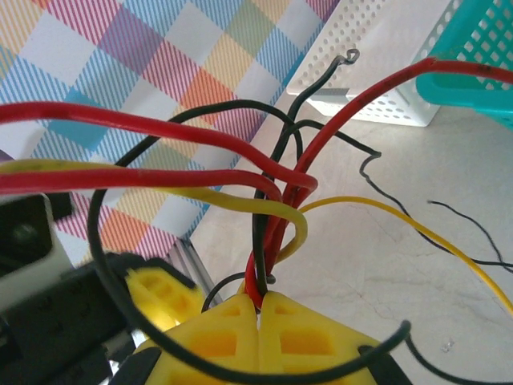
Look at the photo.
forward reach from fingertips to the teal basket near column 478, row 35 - 8.7 inches
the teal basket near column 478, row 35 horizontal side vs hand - Right
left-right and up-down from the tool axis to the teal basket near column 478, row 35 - Right 7.2 inches, then up 3.0 inches
